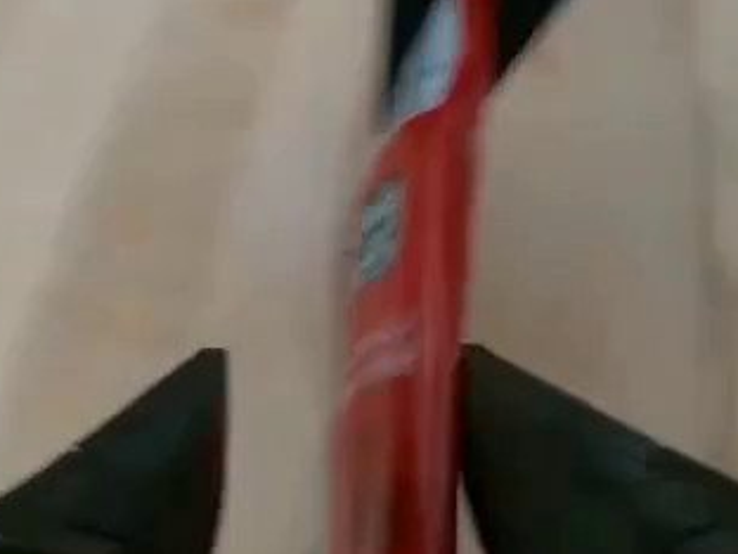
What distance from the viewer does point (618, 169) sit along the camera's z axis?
24.1 cm

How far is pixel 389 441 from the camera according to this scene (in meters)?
0.10

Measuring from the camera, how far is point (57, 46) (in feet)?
0.82

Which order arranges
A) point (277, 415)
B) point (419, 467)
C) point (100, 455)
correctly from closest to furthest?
point (100, 455), point (419, 467), point (277, 415)

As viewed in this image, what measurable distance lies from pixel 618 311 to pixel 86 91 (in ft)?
0.58

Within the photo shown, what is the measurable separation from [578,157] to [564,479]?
17.7 centimetres

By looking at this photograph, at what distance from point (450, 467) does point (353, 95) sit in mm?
170

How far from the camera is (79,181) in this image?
0.23 m

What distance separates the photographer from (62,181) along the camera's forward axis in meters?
0.23

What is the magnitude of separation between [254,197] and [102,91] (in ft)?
0.22

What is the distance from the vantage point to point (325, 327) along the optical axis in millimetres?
213

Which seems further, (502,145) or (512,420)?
(502,145)

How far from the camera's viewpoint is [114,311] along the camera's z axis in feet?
0.69

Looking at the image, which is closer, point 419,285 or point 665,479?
point 665,479

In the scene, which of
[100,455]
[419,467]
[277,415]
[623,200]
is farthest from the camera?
[623,200]

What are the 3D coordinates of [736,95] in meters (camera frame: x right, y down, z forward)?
(0.115, -0.057, 0.255)

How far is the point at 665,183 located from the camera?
0.24m

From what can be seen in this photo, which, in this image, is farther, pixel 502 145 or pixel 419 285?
pixel 502 145

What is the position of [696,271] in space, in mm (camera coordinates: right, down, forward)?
(91, -2, 227)

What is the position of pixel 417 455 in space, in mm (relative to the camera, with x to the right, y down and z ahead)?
(6, 23, 99)

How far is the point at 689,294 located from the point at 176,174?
0.499 ft

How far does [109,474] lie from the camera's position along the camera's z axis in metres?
0.07

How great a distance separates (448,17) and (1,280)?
15.6 centimetres
